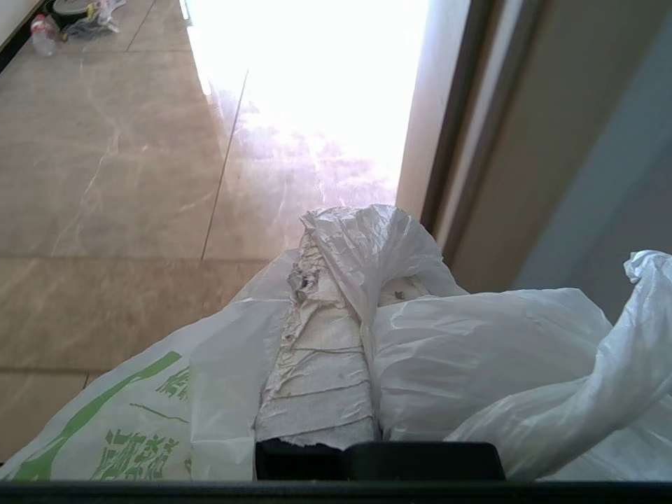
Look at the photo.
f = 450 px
- Find the distance between pixel (185, 229) and pixel (89, 145). I need it in meters.
- I'd say 0.42 meters.
- Find the distance between pixel (0, 103) and pixel (56, 183). I need it in meters.
- I'd say 0.43 meters.
- Find the distance between pixel (44, 199) and pixel (311, 159). I need it in meters.
- I'd say 0.63 meters.
- Which of pixel (0, 103) and pixel (584, 248) is at the greater distance from the camera?
- Pixel (0, 103) is deeper.
- Guess how far pixel (185, 229) is from the lens. I need it in meters.
- I'd say 0.96 meters.
- Distance of pixel (89, 145) from the lens, in meters?
- Roughly 1.12 meters.
- What depth would a depth sensor at the camera report for pixel (311, 159), in meters?
- It's 1.10 meters away.
